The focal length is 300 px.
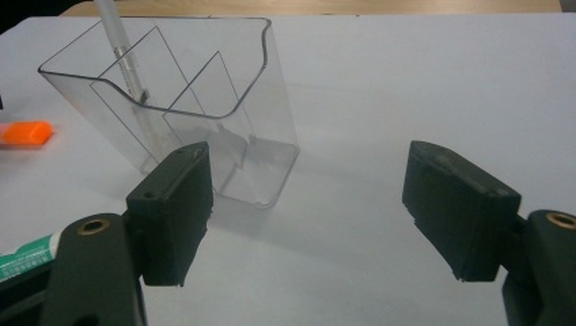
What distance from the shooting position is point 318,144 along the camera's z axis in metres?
0.229

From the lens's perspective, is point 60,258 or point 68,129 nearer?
point 60,258

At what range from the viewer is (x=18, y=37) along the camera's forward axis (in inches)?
19.28

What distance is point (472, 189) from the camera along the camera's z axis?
7.0 cm

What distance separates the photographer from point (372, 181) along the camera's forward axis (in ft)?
0.657

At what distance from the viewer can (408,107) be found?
236 mm

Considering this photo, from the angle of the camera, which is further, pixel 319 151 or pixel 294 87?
pixel 294 87

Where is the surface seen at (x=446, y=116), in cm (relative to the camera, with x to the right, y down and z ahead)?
(12.1, -3.6, 22.4)

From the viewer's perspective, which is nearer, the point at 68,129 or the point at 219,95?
the point at 219,95

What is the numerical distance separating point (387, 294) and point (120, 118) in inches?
7.09

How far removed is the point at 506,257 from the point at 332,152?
0.511 feet

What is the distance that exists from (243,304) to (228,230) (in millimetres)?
49

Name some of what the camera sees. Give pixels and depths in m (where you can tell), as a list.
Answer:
- glue stick (23,261)
- highlighter cap (25,133): 0.286 m

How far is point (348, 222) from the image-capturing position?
0.607 feet

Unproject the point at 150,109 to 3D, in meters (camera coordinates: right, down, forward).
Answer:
(-0.070, -0.027, 0.151)

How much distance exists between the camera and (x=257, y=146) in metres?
0.163

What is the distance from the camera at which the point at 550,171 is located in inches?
7.15

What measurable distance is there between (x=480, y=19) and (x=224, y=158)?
0.294m
